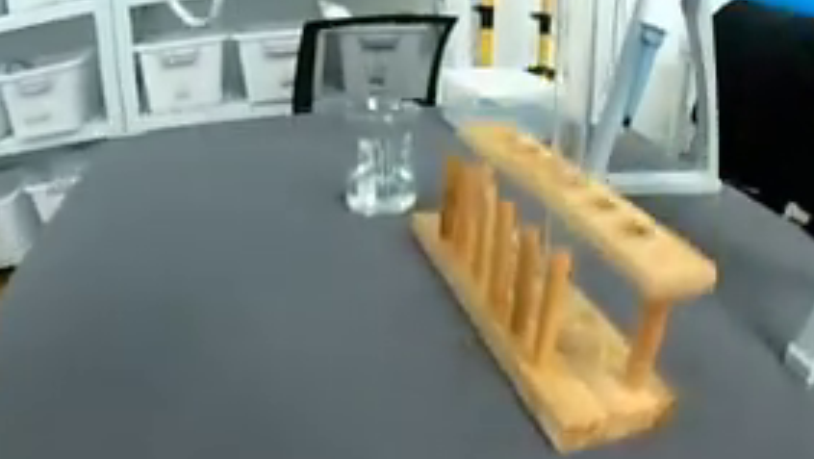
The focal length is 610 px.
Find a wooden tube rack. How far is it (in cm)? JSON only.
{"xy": [587, 382], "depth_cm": 28.4}
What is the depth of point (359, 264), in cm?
41.6
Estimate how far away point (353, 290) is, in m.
0.387
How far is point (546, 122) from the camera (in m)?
0.661
